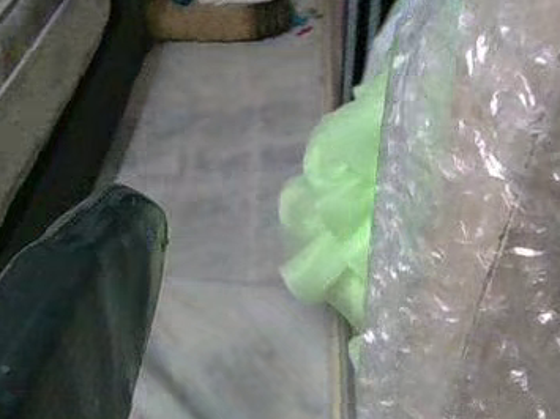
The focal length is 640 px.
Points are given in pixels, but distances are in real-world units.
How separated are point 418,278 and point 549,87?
43 mm

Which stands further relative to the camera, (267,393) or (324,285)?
(267,393)

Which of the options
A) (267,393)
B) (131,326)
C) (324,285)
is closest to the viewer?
(131,326)

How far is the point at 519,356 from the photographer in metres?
0.110

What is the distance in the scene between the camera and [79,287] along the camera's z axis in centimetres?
6.9

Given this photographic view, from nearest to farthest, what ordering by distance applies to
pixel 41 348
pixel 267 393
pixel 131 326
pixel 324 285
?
1. pixel 41 348
2. pixel 131 326
3. pixel 324 285
4. pixel 267 393

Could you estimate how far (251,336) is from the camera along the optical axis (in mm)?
1017

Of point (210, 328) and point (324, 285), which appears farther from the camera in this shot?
point (210, 328)

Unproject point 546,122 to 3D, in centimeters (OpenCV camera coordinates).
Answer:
(3.6, -1.2, 8.4)

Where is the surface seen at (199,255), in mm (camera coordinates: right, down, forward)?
(-139, 81, 1133)

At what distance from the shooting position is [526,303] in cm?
10.3

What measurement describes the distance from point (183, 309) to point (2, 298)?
100.5 centimetres

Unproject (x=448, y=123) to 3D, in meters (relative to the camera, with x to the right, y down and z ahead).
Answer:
(0.025, -0.013, 0.095)

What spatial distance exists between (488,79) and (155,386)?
94.2cm

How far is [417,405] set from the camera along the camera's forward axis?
128mm

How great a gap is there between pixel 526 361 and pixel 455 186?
3.7 centimetres

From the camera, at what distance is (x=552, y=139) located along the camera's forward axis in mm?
85

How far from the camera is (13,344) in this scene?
0.201ft

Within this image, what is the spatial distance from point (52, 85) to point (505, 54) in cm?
109.2

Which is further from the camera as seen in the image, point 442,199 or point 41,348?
point 442,199

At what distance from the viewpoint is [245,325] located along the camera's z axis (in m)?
1.031

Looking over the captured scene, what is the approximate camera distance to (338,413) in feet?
2.867
